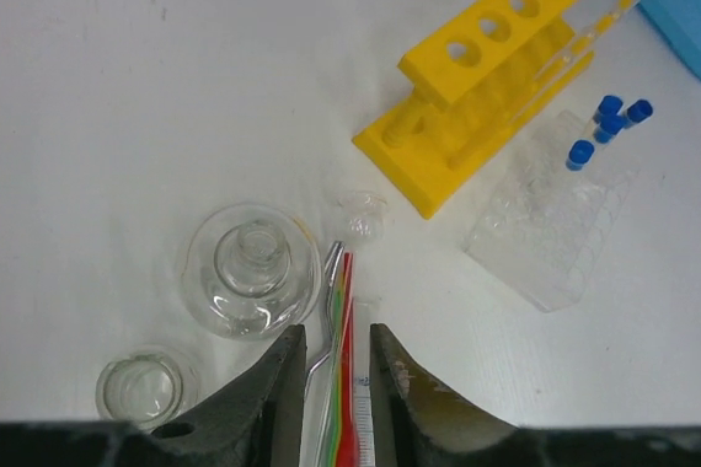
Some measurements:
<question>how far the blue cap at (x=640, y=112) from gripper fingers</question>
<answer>10.7 in</answer>
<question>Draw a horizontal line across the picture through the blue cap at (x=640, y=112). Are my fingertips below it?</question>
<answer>yes</answer>
